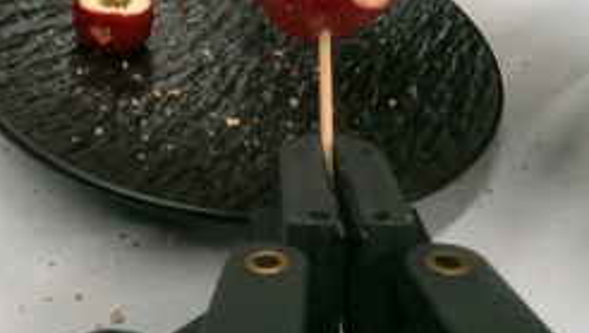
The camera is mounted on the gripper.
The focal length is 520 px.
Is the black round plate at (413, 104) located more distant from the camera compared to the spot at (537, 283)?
yes

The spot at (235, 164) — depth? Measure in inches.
6.4 inches, roughly.

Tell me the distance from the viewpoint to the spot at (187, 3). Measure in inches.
9.1 inches from the camera.

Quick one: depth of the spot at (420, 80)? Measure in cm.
Looks like 21.4 centimetres.

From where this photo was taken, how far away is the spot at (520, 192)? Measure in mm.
Around 197 millimetres.

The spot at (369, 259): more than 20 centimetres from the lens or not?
no

